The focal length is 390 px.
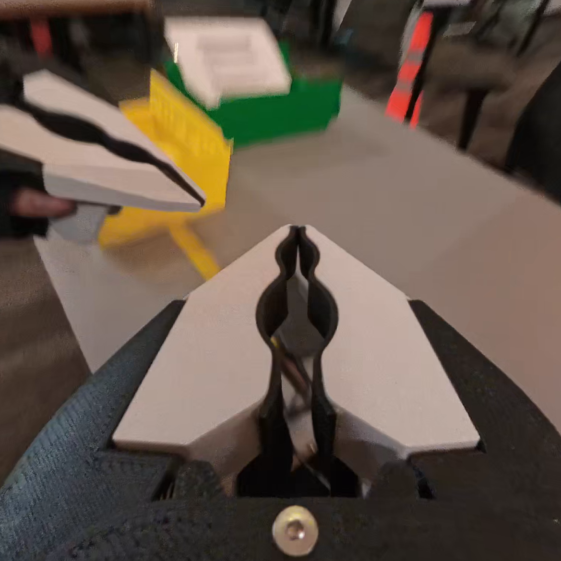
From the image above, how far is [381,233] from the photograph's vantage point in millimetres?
583

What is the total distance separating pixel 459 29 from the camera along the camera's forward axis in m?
4.104

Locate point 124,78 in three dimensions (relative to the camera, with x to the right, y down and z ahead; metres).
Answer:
(-1.037, -1.371, 2.588)

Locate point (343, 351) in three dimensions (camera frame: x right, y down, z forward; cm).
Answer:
(1.4, 1.5, 8.2)

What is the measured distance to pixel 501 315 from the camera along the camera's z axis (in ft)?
1.595

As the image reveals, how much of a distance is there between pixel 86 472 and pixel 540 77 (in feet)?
14.675

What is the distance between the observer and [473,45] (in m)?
3.869

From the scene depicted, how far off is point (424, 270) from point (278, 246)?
0.463 m

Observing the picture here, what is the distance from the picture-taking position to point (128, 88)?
2.505 metres

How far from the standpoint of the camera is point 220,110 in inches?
25.74

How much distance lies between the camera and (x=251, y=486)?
1.123 feet

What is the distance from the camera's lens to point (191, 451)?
6.6 centimetres

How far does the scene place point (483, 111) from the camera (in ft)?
8.842

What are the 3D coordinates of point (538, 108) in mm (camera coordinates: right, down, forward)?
(754, -506, 1062)
